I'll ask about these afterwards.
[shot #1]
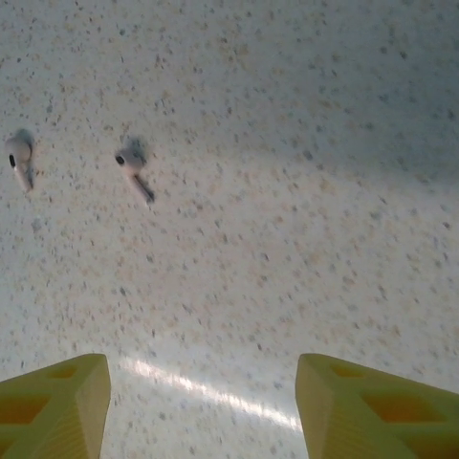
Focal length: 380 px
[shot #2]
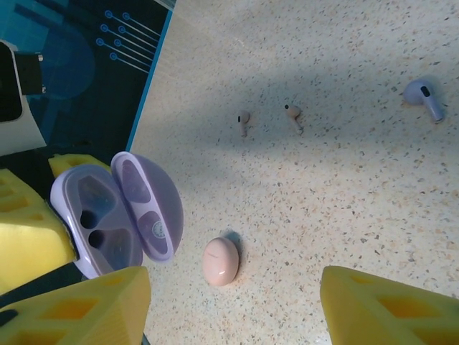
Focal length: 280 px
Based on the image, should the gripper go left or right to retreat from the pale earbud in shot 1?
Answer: right
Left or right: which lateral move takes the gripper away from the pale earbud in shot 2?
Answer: left
